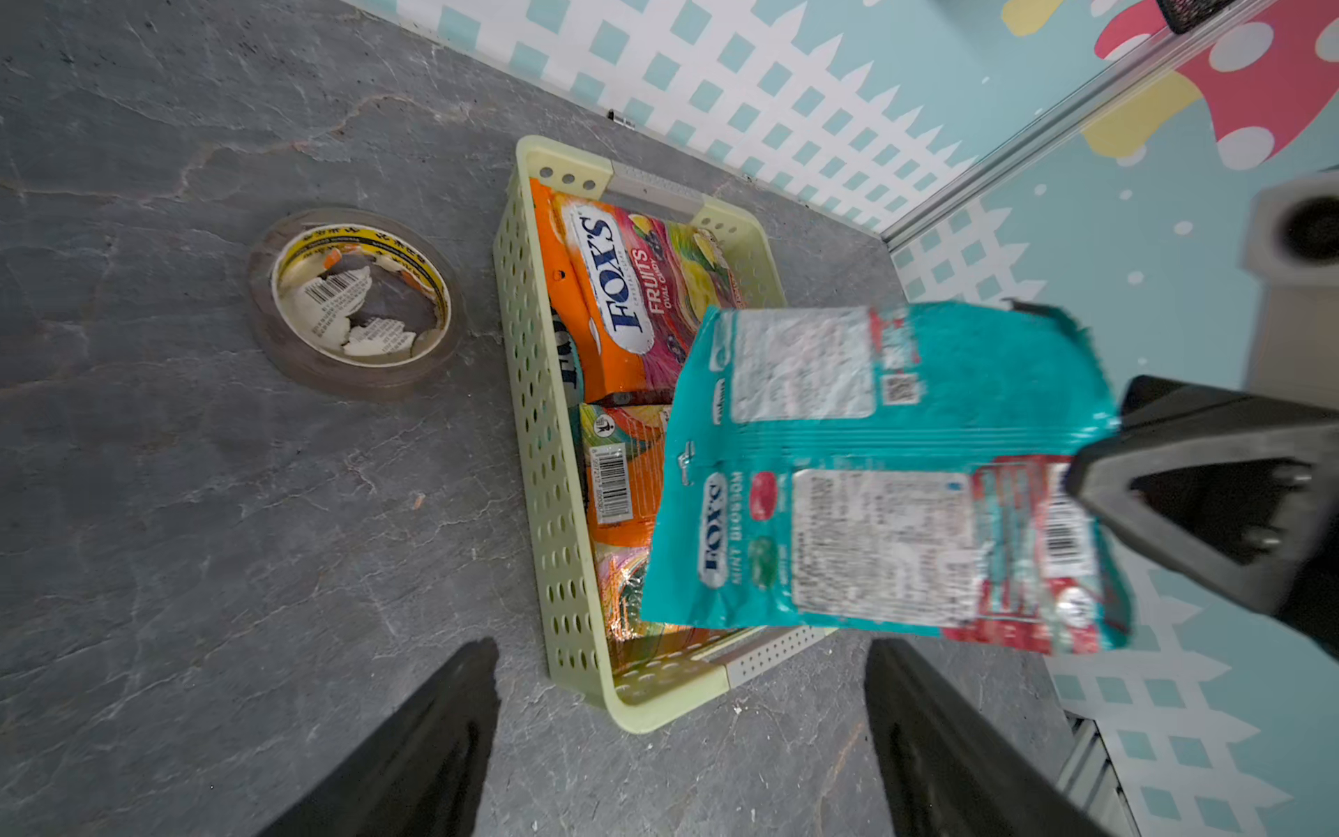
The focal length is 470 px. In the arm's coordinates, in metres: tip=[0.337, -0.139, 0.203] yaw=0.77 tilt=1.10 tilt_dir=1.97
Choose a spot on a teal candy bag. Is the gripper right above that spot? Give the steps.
Teal candy bag: at (876, 440)
Going straight down, the gripper lands at: (455, 678)
Gap right in the image: about 0.088 m
Gap up in the image: about 0.071 m
Image right, in the arm's axes = (cos(yaw), sin(yaw)) = (cos(0.77), sin(0.77)) = (0.718, 0.696)
Image up, in the arm's axes = (-sin(yaw), cos(yaw)) = (-0.696, 0.718)
Move = gap right * image right + gap up * image up = 0.088 * (0.718, 0.696) + 0.071 * (-0.696, 0.718) = (0.014, 0.112) m
Target = tip + move = (0.337, -0.139) + (0.014, 0.112) = (0.351, -0.027) m
Length of the move = sqrt(0.014^2 + 0.112^2) = 0.113 m
Lined up (within 0.02 m)? 0.113 >= 0.02, so no
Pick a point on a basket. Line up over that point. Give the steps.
Basket: at (676, 681)
Going straight down, the gripper lands at: (455, 678)
Gap right in the image: about 0.081 m
Gap up in the image: about -0.002 m
Image right, in the arm's axes = (cos(yaw), sin(yaw)) = (cos(0.77), sin(0.77)) = (0.718, 0.696)
Image up, in the arm's axes = (-sin(yaw), cos(yaw)) = (-0.696, 0.718)
Move = gap right * image right + gap up * image up = 0.081 * (0.718, 0.696) + (-0.002) * (-0.696, 0.718) = (0.060, 0.055) m
Target = tip + move = (0.337, -0.139) + (0.060, 0.055) = (0.397, -0.084) m
Length of the move = sqrt(0.060^2 + 0.055^2) = 0.081 m
Already lined up (within 0.02 m)? 0.081 >= 0.02, so no
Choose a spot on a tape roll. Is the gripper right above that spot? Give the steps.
Tape roll: at (323, 364)
Going straight down, the gripper lands at: (455, 678)
Gap right in the image: about -0.094 m
Gap up in the image: about 0.127 m
Image right, in the arm's axes = (cos(yaw), sin(yaw)) = (cos(0.77), sin(0.77)) = (0.718, 0.696)
Image up, in the arm's axes = (-sin(yaw), cos(yaw)) = (-0.696, 0.718)
Move = gap right * image right + gap up * image up = -0.094 * (0.718, 0.696) + 0.127 * (-0.696, 0.718) = (-0.156, 0.026) m
Target = tip + move = (0.337, -0.139) + (-0.156, 0.026) = (0.181, -0.113) m
Length of the move = sqrt((-0.156)^2 + 0.026^2) = 0.158 m
Lined up (within 0.02 m)? 0.158 >= 0.02, so no
